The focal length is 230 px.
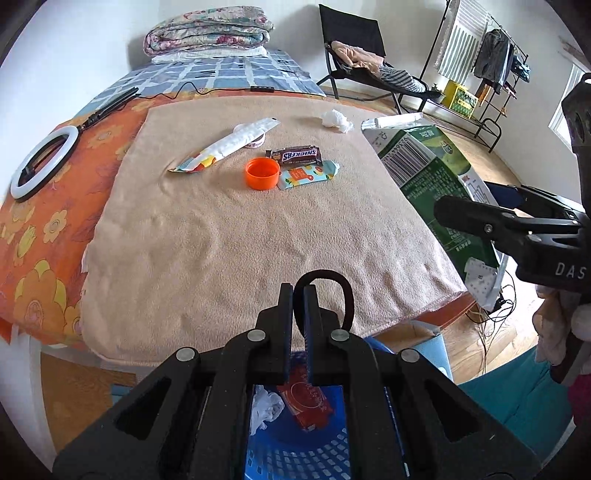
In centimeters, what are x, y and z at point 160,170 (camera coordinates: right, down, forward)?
(-19.6, -9.0, 28.0)

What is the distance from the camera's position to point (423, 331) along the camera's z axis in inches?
20.06

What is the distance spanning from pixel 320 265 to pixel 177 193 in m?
0.198

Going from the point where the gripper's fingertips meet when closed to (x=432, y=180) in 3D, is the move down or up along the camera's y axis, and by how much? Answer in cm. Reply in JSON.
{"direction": "up", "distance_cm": 6.7}

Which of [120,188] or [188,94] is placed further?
[188,94]

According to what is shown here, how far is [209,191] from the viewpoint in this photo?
10.73 inches

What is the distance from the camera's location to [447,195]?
10.9 cm

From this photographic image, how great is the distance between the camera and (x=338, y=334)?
2.88 inches

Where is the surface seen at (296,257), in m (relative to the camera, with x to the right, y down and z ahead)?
(0.000, 0.027, 0.242)

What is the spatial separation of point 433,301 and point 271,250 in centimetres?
21.4

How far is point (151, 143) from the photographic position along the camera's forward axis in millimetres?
317

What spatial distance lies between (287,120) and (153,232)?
335 mm

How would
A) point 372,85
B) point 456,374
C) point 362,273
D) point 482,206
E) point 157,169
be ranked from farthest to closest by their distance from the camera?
point 372,85, point 456,374, point 157,169, point 362,273, point 482,206

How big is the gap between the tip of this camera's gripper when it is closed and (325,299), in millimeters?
99

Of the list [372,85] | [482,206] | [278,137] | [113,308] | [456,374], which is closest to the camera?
[482,206]

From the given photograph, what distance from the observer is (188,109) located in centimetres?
39.5

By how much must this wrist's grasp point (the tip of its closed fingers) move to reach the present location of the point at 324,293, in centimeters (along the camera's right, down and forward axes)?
(2.9, 2.6, 9.3)

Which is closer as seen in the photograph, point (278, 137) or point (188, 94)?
point (278, 137)

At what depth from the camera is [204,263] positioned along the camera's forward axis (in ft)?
0.709

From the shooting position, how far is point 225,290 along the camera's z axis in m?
0.206

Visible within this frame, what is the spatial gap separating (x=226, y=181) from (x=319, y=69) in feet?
5.740

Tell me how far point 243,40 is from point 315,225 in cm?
123.6

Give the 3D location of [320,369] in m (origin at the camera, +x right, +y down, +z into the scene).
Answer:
(0.007, 0.042, 0.061)

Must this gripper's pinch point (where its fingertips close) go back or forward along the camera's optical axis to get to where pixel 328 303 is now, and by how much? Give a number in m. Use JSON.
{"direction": "forward", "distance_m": 0.088}

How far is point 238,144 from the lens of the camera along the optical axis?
12.59 inches

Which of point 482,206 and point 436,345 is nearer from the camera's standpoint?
point 482,206

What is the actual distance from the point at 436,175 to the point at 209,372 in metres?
0.150
